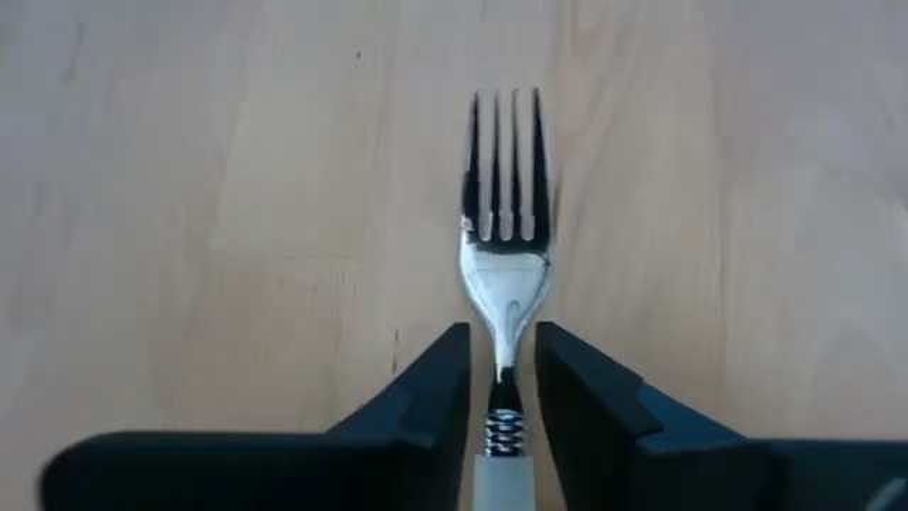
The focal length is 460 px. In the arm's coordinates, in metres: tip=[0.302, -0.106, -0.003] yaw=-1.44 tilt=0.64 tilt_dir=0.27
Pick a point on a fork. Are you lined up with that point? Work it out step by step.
Fork: pixel (505, 257)
Spot straight below the gripper: (500, 340)
Gap right in the image ≈ 0.002 m
Gap up in the image ≈ 0.020 m
Image right, in the arm's axes = (cos(yaw), sin(yaw)) = (cos(-1.44), sin(-1.44)) = (0.130, -0.991)
Image up, in the arm's axes = (-sin(yaw), cos(yaw)) = (0.991, 0.130)
Move = gap right · image right + gap up · image up = 0.002 · (0.130, -0.991) + 0.020 · (0.991, 0.130) = (0.020, 0.001) m
New position = tip + move = (0.302, -0.106) + (0.020, 0.001) = (0.322, -0.105) m
Length of the move = √(0.020² + 0.001²) = 0.02002 m
Lined up (within 0.02 m)? 0.02002 ≥ 0.02, so no
